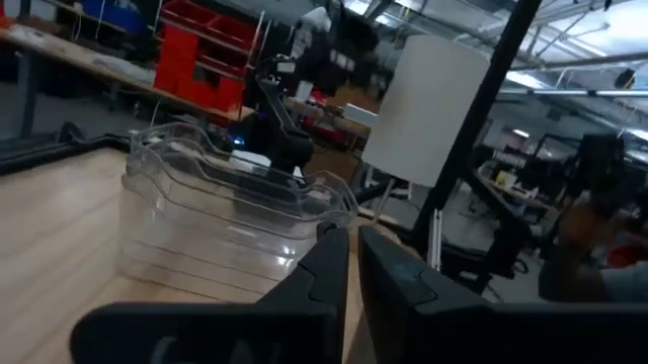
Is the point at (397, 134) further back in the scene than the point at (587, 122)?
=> No
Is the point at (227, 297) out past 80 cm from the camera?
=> No
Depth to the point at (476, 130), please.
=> 68.9 cm
